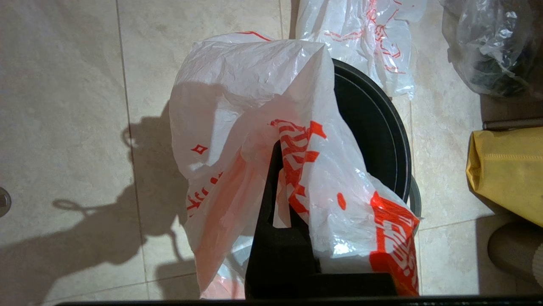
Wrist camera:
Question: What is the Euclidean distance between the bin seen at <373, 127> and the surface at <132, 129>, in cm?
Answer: 41.2 cm

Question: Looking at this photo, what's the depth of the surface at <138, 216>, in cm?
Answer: 50.9 cm

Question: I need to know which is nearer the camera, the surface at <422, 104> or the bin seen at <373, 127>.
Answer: The bin seen at <373, 127>

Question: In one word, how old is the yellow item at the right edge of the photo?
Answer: Unknown

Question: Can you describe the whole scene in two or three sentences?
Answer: A white plastic bag with red printing is draped over a round black bin on a beige tiled floor, with a black gripper reaching in at the bottom. More plastic bags lie near the top and upper right of the view. Dark shadows fall across the tiles on the left.

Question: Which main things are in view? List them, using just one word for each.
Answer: Bin, bags, gripper, tiles

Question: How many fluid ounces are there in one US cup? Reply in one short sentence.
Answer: One US cup is 8 US fluid ounces.

